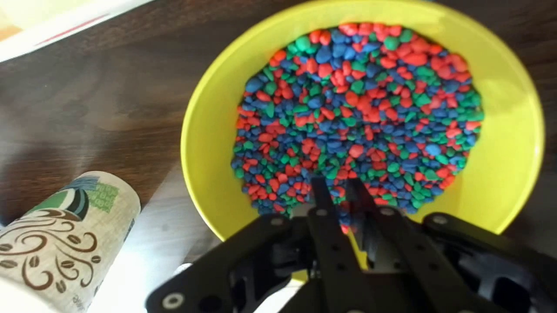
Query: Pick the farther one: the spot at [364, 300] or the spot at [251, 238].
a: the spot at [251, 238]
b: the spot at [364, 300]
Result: a
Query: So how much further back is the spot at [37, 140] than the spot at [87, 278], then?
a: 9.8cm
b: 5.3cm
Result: b
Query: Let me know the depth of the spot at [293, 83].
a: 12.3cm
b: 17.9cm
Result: b
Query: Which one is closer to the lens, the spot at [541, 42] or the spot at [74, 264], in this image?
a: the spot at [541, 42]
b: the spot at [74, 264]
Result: a
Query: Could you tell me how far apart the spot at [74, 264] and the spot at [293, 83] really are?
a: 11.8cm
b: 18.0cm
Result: b
